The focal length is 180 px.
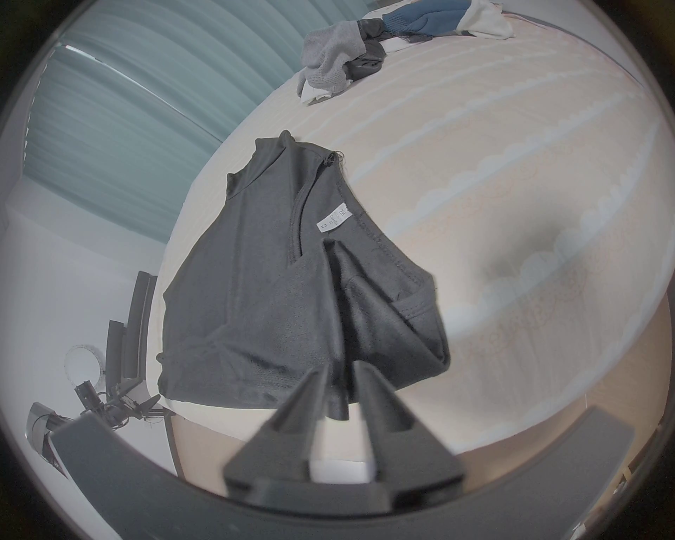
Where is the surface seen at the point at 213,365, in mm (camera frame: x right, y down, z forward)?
(-165, 128, 198)

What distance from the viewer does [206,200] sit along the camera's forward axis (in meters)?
0.51

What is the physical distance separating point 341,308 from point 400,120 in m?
0.21

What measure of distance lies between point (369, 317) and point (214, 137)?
70.78 inches

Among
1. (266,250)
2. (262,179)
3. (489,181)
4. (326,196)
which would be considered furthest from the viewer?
(262,179)

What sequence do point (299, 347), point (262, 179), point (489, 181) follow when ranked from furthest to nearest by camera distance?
point (262, 179)
point (299, 347)
point (489, 181)

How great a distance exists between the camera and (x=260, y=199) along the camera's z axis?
0.25 metres

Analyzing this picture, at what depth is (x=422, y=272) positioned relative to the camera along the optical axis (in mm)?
107

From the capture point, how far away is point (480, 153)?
0.10 metres

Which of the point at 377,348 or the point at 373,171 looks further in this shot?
the point at 373,171

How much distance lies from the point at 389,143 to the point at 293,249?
0.14m

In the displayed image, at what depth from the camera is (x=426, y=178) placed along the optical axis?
4.95 inches

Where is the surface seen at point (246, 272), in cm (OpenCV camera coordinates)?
(-11.1, 0.3, 21.1)

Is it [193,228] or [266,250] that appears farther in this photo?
[193,228]

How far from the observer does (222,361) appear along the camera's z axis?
0.20m

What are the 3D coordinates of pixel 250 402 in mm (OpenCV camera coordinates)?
(-96, 146, 163)

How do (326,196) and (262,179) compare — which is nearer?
(326,196)

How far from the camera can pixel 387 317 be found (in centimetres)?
11.4

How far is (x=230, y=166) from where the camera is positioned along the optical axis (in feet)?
1.60

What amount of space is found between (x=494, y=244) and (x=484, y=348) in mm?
62

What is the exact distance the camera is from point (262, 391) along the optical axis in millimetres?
158

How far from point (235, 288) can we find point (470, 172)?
273 millimetres

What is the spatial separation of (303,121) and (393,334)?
1.258 ft
